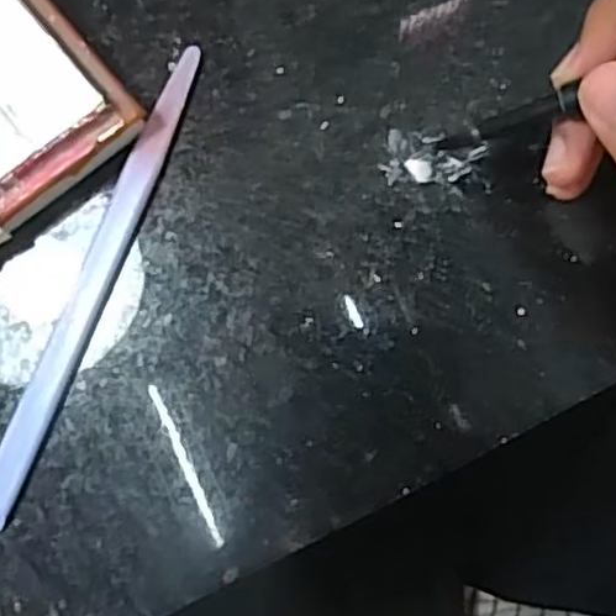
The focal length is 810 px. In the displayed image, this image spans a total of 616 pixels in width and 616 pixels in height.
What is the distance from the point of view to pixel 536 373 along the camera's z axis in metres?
0.226

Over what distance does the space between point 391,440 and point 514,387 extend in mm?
38

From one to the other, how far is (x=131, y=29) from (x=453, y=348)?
0.435 feet

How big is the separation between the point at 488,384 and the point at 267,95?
105mm

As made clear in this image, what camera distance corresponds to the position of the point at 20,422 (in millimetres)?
226

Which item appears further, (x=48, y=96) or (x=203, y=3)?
(x=203, y=3)

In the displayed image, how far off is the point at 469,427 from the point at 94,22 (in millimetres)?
160

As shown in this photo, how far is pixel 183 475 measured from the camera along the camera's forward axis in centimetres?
22.7

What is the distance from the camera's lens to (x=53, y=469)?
0.227m

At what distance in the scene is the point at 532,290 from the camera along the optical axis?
229mm

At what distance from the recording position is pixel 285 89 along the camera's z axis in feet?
0.771

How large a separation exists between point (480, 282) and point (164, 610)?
0.403ft

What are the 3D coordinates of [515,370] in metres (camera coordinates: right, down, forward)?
(0.059, 0.018, 0.226)

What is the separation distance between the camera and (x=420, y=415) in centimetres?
22.7

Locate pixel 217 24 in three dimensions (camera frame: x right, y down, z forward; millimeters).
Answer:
(-26, -85, 238)

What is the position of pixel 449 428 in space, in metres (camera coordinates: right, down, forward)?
(0.041, 0.034, 0.226)

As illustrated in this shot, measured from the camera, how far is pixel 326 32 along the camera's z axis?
235mm

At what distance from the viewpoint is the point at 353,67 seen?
0.769 feet

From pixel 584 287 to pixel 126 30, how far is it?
15.4 centimetres
